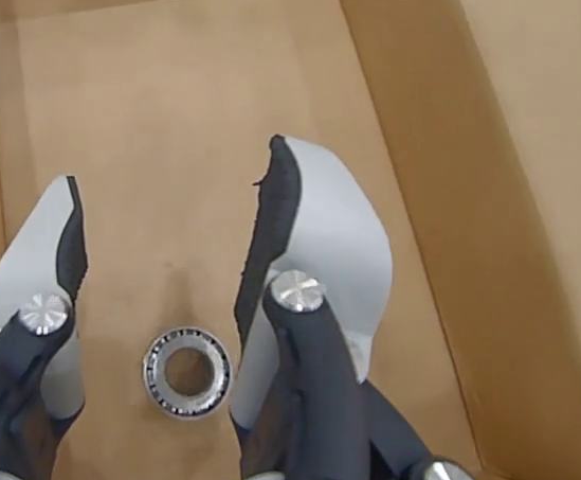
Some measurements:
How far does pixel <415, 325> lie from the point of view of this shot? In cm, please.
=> 26.4 centimeters
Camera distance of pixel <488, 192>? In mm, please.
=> 232 millimeters
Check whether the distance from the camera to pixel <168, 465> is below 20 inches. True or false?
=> True
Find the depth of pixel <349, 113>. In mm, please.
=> 273 millimeters
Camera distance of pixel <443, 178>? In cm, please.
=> 24.9 centimeters
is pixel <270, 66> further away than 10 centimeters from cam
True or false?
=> True
